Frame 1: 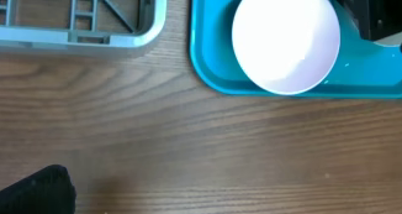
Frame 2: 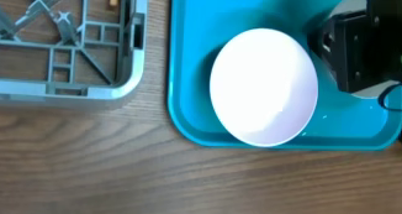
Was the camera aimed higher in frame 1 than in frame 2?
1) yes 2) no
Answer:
2
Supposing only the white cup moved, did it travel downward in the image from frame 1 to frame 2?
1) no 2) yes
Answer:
2
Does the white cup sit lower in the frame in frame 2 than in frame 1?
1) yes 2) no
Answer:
1
